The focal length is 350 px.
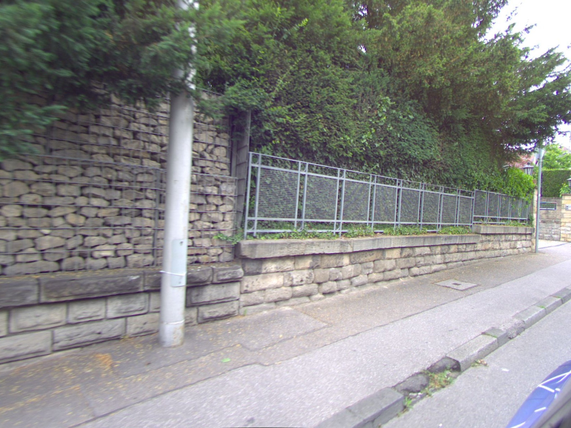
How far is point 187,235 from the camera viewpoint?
3.90m

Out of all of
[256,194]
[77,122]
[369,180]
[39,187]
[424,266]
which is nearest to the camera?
[39,187]

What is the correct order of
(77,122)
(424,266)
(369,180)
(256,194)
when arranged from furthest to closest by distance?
1. (424,266)
2. (369,180)
3. (256,194)
4. (77,122)

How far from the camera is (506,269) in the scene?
832 centimetres

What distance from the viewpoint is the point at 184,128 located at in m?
4.03

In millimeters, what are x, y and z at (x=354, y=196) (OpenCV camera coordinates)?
(1166, -291, 6138)

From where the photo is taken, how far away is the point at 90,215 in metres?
3.24

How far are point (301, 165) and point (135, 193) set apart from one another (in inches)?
102

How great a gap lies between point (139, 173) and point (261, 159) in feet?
5.89

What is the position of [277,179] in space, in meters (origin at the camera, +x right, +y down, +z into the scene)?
(-0.12, -0.47, 5.01)

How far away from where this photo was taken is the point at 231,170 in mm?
4789

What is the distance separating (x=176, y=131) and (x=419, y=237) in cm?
526

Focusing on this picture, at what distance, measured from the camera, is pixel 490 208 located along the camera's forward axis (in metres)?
9.96

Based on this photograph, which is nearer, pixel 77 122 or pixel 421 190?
pixel 77 122

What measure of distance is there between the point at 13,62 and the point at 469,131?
29.4 ft

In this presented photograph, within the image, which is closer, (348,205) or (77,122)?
(77,122)

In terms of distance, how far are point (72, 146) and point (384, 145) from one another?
4931mm

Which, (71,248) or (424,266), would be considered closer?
(71,248)

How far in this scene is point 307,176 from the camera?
16.5 feet

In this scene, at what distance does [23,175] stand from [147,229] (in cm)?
117

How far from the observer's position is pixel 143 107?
3504 mm

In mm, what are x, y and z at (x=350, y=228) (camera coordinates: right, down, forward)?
(1040, 222, 5763)

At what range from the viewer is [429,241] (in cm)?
723
